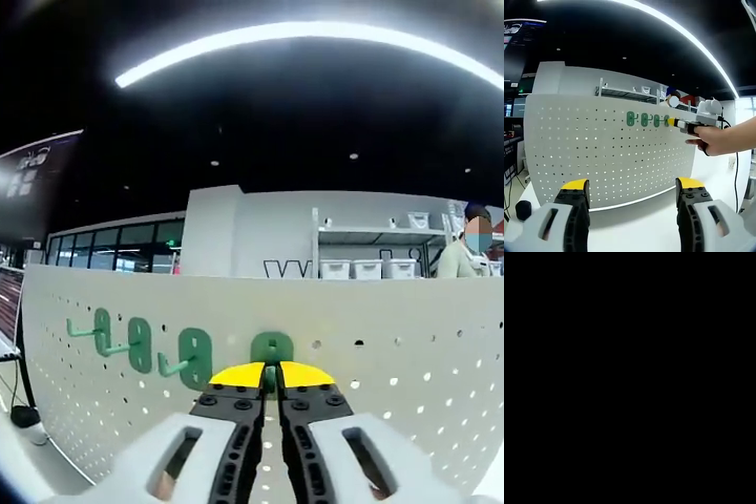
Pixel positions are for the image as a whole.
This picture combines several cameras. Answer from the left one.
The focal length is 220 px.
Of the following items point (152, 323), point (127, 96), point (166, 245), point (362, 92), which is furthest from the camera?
point (166, 245)

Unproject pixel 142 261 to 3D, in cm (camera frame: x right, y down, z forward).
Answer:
(-201.8, 17.0, 372.3)

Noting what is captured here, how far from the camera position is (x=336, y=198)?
2687 millimetres

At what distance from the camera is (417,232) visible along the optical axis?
185.6 cm

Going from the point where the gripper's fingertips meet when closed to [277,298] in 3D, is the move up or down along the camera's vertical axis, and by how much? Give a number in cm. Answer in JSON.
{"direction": "up", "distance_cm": 3.2}

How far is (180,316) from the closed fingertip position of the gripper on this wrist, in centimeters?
7.3

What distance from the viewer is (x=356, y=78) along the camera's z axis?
1273 millimetres

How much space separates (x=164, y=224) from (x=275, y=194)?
2.067 metres

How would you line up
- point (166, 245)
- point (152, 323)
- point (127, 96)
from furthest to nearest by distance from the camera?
1. point (166, 245)
2. point (127, 96)
3. point (152, 323)

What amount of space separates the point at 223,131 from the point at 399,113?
1.808m

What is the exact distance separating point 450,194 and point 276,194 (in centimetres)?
262.6

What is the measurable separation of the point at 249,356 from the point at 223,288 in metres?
0.045

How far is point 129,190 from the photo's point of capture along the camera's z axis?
121.90 inches

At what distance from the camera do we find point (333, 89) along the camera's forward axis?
57.36 inches

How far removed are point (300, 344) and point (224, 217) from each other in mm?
2749

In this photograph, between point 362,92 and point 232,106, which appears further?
point 232,106

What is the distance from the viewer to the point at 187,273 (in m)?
2.697

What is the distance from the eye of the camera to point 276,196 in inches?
114.55

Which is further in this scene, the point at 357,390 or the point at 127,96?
the point at 127,96

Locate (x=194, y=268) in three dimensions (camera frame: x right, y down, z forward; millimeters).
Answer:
(-710, 211, 2687)

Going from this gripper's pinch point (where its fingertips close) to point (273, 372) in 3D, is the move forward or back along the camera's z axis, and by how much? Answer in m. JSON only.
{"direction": "back", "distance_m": 0.018}

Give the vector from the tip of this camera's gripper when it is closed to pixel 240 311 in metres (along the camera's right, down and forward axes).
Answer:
(-0.028, -0.023, 0.006)

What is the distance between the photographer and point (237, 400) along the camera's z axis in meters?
0.065

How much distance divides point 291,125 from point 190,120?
1.038 metres

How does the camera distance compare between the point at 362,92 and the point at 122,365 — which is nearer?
the point at 122,365

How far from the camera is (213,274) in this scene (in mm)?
2611

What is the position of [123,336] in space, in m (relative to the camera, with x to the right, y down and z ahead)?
(-0.107, 0.068, 0.150)
